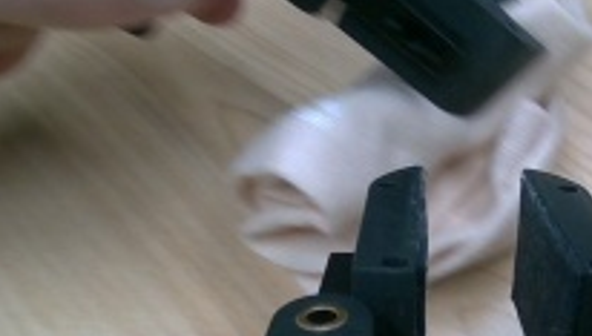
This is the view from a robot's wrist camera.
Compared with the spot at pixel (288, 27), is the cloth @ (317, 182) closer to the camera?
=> yes
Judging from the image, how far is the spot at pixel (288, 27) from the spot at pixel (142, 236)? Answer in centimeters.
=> 8.4 centimeters
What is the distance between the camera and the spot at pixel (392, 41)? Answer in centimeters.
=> 12.4 centimeters
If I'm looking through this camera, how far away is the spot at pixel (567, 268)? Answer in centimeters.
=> 6.7 centimeters
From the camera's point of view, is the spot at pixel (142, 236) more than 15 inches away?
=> no
